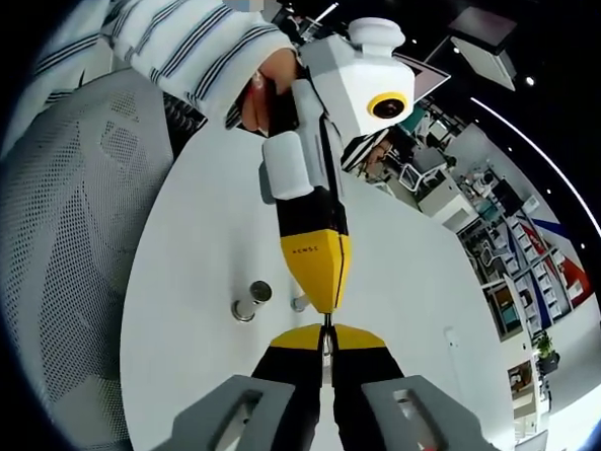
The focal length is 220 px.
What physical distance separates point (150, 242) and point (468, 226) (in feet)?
13.967

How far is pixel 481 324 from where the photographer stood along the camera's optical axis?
19.68 inches

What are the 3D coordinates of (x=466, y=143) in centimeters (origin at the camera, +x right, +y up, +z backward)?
(438.2, 226.1, -417.0)

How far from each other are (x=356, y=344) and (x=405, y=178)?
2437mm

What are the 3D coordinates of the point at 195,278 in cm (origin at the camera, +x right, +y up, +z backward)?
(-11.4, -5.5, -20.7)

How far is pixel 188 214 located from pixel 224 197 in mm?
65

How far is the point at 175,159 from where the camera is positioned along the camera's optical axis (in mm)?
294

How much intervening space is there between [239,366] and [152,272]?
0.428 feet

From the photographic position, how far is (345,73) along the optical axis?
0.095 m

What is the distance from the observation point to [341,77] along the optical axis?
0.317 feet

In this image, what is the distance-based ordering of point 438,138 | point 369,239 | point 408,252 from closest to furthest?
point 369,239 < point 408,252 < point 438,138

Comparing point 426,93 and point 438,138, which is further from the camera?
point 438,138

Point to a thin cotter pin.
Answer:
(326,324)

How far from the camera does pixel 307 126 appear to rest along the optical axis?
0.098 metres

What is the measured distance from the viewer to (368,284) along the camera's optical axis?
0.337 metres

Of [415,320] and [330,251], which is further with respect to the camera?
[415,320]

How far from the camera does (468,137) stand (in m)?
4.122

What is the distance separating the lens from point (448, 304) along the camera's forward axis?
0.443m
